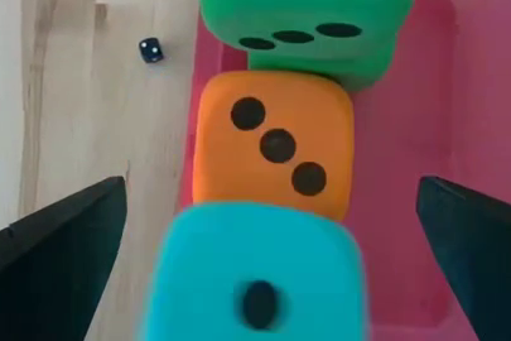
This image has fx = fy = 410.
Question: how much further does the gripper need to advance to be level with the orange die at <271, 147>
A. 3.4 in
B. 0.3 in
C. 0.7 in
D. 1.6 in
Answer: A.

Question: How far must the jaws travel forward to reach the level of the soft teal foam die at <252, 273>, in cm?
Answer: 2.2 cm

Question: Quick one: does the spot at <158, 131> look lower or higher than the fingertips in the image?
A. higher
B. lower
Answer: A.

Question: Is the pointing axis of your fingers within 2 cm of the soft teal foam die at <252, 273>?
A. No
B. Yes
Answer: A.

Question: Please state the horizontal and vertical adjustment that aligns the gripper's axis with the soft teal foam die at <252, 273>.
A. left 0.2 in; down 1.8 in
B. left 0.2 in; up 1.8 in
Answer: A.

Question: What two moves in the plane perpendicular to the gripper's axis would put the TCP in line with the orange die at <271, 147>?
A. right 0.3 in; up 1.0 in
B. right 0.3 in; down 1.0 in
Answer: B.

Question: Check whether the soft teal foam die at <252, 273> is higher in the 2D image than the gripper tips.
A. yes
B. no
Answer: B.

